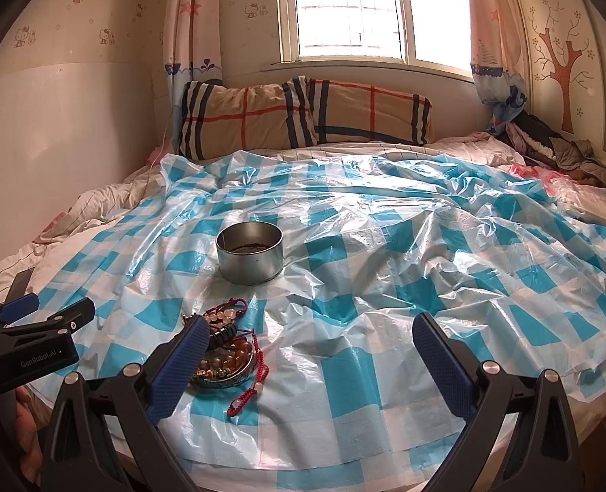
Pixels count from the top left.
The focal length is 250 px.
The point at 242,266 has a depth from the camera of 320 millimeters.
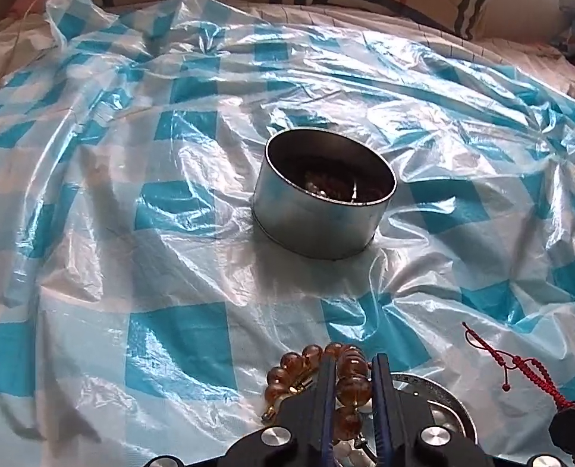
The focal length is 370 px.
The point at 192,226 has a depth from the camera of 242 millimeters.
